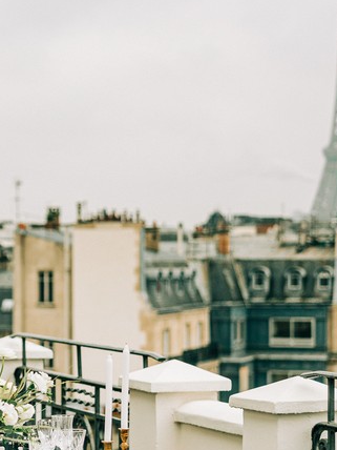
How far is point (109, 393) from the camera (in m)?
4.156
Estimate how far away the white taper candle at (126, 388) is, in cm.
421.9
